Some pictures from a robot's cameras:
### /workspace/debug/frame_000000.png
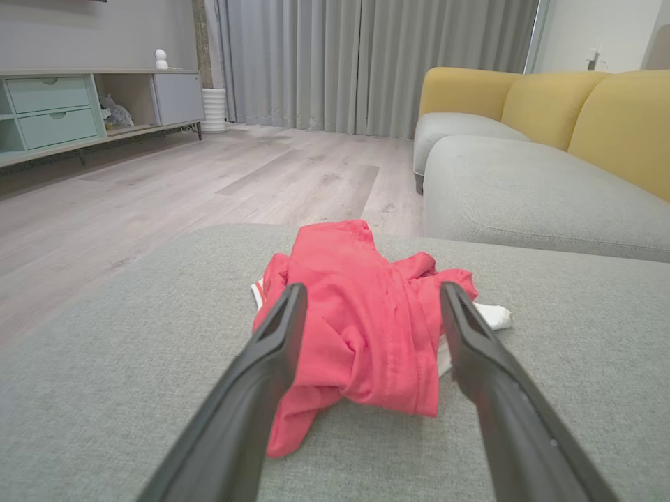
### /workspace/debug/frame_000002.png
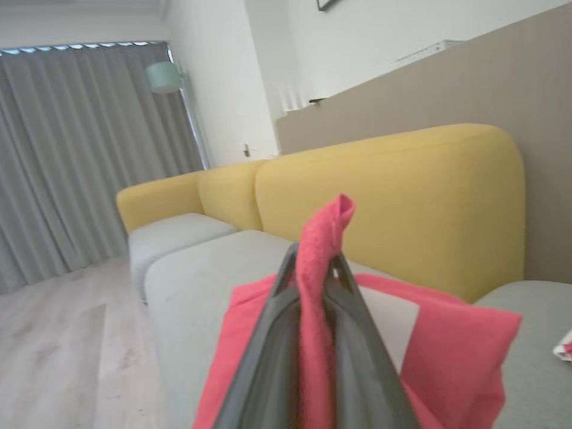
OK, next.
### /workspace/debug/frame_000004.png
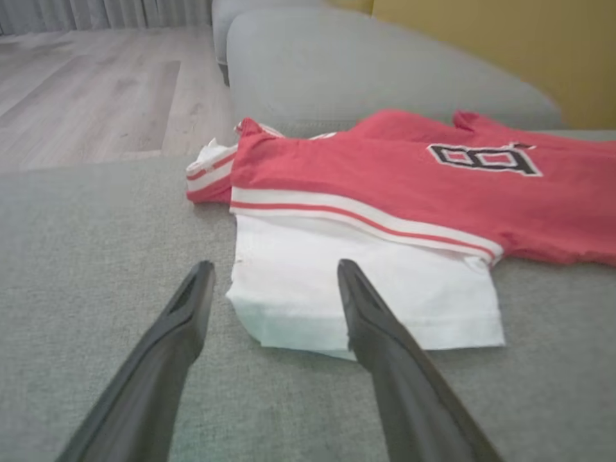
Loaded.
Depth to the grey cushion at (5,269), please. 165 mm
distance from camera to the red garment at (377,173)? 220 mm
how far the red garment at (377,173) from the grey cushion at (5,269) 242 mm
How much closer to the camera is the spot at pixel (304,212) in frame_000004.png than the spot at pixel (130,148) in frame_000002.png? 2888 mm
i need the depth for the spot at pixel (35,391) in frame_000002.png 1155 mm
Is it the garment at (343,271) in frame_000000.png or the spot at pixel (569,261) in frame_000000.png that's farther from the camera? The spot at pixel (569,261) in frame_000000.png
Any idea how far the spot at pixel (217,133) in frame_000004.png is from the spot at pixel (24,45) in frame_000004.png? 2250 mm
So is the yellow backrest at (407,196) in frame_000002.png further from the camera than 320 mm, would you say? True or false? True
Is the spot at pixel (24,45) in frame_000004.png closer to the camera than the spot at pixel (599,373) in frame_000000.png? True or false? False
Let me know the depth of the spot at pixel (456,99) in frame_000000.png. 2495 mm
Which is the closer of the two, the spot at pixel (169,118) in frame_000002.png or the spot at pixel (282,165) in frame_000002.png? The spot at pixel (282,165) in frame_000002.png
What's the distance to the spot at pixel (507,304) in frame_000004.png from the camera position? 166 mm
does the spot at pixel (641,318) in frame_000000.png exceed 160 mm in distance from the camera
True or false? True
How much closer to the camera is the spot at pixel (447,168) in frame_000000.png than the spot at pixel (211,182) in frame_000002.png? 1115 mm
